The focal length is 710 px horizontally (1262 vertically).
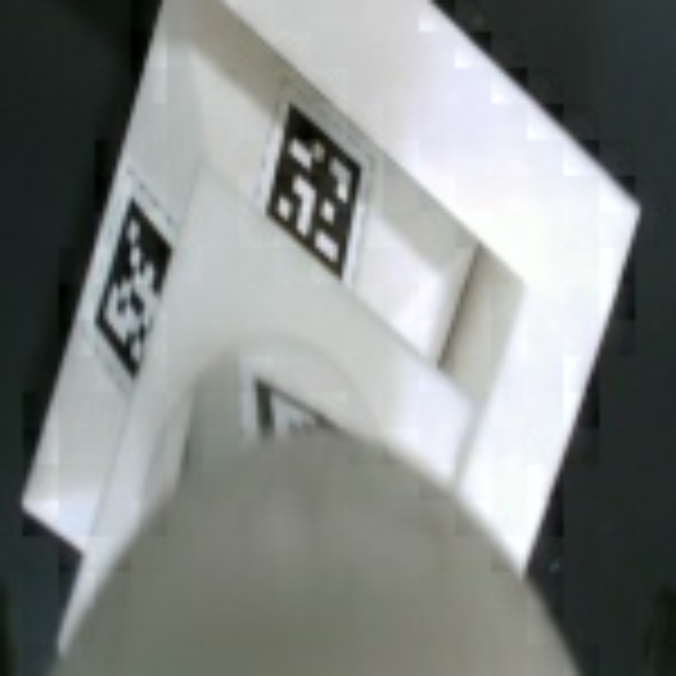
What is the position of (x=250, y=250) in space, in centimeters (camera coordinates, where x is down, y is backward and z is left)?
(-0.8, -12.1, 1.5)

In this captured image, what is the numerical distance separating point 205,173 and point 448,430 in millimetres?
52

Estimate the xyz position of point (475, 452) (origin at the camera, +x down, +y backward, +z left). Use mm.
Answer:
(15, -172, -32)

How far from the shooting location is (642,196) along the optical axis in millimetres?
202

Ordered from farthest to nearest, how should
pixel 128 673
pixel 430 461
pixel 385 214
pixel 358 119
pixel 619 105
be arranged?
pixel 619 105 → pixel 385 214 → pixel 358 119 → pixel 430 461 → pixel 128 673

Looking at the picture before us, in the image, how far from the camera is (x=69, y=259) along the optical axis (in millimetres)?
177

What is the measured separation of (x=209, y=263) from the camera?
0.120 meters

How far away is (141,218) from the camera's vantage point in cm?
16.3

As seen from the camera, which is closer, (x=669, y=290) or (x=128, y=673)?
(x=128, y=673)

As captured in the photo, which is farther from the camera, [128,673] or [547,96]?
[547,96]

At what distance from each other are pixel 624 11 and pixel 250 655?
0.167m

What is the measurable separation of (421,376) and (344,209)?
0.154 feet

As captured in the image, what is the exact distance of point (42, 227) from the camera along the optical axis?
0.174 meters

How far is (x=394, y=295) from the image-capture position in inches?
6.99

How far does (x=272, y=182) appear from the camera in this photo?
0.541 feet

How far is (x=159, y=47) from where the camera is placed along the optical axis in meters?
0.162

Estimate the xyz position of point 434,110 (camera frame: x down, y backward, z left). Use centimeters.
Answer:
(-2.8, -15.7, -2.1)

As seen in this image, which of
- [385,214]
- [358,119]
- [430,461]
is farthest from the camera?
[385,214]

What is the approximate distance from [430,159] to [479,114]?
0.012 metres

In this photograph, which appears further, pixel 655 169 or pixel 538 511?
pixel 655 169

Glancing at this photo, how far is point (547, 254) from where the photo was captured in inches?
6.59

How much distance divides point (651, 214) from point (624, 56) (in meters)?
0.026

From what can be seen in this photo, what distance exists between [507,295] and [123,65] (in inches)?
3.89
